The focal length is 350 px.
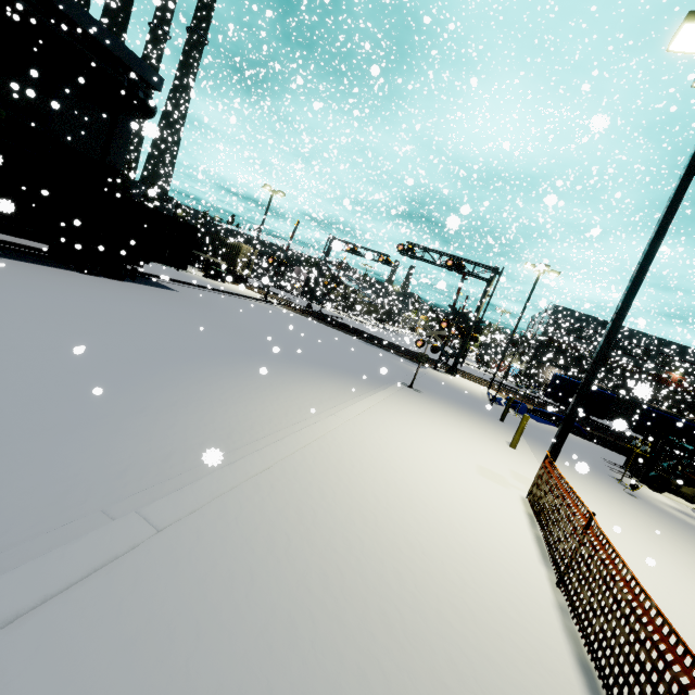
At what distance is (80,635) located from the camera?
2.18 m

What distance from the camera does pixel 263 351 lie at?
12.8 meters

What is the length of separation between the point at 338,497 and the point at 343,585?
146 cm

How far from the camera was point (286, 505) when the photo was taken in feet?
13.7

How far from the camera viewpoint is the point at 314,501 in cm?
449

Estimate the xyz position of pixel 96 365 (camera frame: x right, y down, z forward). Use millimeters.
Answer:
(-4756, 339, 6574)

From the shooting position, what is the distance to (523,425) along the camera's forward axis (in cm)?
1111

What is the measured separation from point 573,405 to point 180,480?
7520 mm

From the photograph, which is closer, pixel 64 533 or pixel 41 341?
pixel 64 533

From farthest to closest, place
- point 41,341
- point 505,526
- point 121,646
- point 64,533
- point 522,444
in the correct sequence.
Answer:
point 522,444 → point 41,341 → point 505,526 → point 64,533 → point 121,646

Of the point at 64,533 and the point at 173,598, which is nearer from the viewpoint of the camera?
the point at 173,598

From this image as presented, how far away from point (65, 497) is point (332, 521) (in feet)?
9.19

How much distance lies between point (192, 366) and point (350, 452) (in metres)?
4.59

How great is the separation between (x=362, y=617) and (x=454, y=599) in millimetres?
1222

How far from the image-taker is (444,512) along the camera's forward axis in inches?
216

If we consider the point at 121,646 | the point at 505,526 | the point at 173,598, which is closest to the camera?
the point at 121,646

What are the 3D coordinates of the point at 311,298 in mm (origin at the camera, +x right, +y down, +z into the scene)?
(-4364, -5927, 41688)

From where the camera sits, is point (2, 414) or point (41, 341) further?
point (41, 341)

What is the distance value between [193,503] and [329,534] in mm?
1524

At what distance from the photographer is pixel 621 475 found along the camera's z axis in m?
14.2

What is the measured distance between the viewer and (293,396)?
29.8ft

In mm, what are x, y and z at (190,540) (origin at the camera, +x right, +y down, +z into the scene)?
(-1436, 1764, 3180)

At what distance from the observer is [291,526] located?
3.88 m
